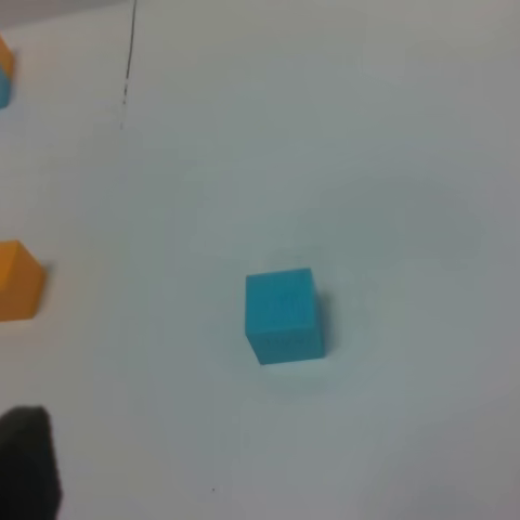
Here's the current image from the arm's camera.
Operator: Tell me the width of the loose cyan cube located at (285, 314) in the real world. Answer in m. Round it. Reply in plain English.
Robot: That'd be about 0.04 metres.
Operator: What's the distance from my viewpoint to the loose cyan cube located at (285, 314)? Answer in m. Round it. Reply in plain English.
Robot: Somewhere near 0.37 metres.
